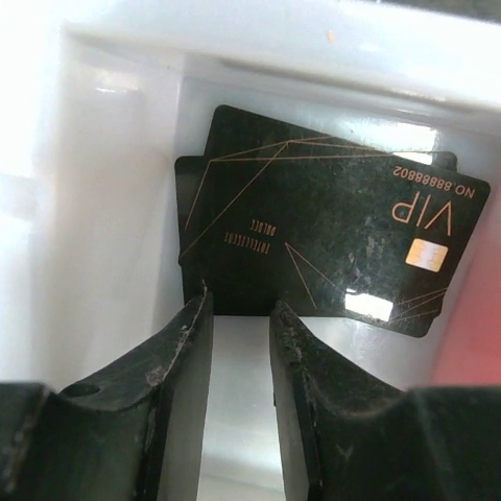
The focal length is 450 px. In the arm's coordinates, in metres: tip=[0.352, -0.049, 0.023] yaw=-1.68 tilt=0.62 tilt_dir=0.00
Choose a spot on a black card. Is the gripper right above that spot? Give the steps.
Black card: at (329, 224)
Spot straight below the gripper: (239, 304)
Gap right in the image ~ 0.029 m
Gap up in the image ~ 0.028 m
Image right, in the arm's axes = (cos(yaw), sin(yaw)) = (cos(-1.68), sin(-1.68)) = (-0.109, -0.994)
Image up, in the arm's axes = (-sin(yaw), cos(yaw)) = (0.994, -0.109)
Move = gap right * image right + gap up * image up = 0.029 * (-0.109, -0.994) + 0.028 * (0.994, -0.109) = (0.025, -0.032) m
Target = tip + move = (0.352, -0.049) + (0.025, -0.032) = (0.377, -0.081) m
Distance to move = sqrt(0.025**2 + (-0.032)**2) = 0.041 m
Lined up (within 0.02 m)? 0.041 >= 0.02, so no
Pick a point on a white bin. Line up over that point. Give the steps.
White bin: at (76, 145)
Spot straight below the gripper: (239, 304)
Gap right in the image ~ -0.052 m
Gap up in the image ~ 0.052 m
Image right, in the arm's axes = (cos(yaw), sin(yaw)) = (cos(-1.68), sin(-1.68)) = (-0.109, -0.994)
Image up, in the arm's axes = (-sin(yaw), cos(yaw)) = (0.994, -0.109)
Move = gap right * image right + gap up * image up = -0.052 * (-0.109, -0.994) + 0.052 * (0.994, -0.109) = (0.057, 0.046) m
Target = tip + move = (0.352, -0.049) + (0.057, 0.046) = (0.409, -0.003) m
Distance to move = sqrt(0.057**2 + 0.046**2) = 0.073 m
Lined up before moving (within 0.02 m)? 0.073 >= 0.02, so no
